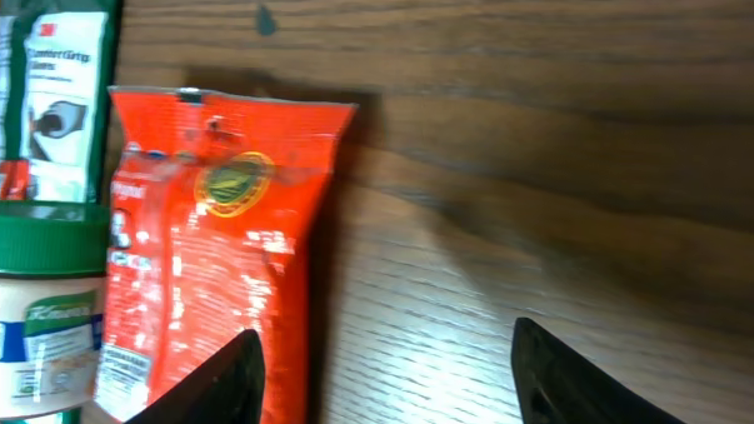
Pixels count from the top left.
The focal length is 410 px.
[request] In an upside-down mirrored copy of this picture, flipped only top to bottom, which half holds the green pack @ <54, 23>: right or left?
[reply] left
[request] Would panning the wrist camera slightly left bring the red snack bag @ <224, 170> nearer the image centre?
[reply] yes
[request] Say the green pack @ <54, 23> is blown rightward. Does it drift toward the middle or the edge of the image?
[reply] the middle
